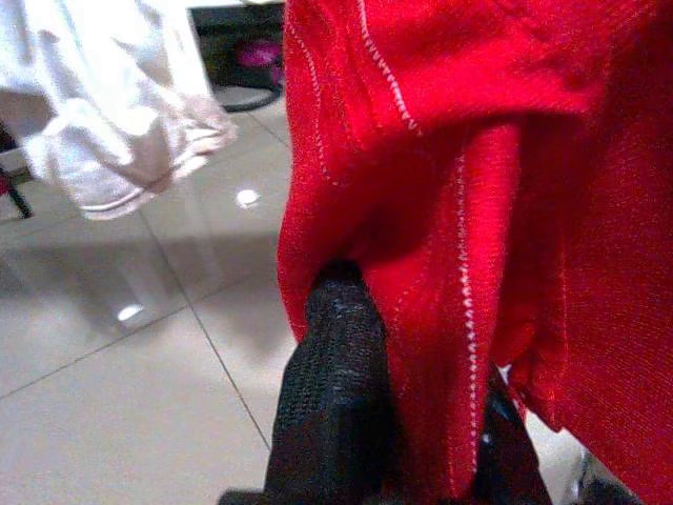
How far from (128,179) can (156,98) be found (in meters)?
0.081

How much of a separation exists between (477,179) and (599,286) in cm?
4.3

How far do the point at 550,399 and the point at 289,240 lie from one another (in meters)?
0.067

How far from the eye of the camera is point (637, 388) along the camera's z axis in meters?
0.079

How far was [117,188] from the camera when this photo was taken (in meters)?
0.404

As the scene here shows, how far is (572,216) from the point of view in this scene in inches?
2.92

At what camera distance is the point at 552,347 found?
0.092 m

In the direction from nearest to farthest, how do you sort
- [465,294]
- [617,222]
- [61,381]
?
1. [465,294]
2. [617,222]
3. [61,381]

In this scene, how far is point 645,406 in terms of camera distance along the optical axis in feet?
0.256

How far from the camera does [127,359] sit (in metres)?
0.898

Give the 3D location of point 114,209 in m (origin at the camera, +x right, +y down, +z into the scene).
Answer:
(-0.216, -0.041, 0.405)

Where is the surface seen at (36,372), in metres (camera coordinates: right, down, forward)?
(-0.631, 0.249, 0.882)

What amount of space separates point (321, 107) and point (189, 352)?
0.923 m

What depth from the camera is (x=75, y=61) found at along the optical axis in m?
0.336

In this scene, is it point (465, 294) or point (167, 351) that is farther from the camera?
point (167, 351)

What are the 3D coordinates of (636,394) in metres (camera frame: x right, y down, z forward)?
(0.055, 0.026, 0.079)

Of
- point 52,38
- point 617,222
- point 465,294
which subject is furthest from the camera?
point 52,38

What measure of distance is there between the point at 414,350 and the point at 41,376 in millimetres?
1063

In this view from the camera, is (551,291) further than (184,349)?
No

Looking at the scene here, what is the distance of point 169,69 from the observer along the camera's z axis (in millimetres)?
371

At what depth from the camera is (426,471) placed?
54 mm

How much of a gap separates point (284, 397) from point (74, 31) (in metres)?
0.399

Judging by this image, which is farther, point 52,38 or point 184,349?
point 184,349
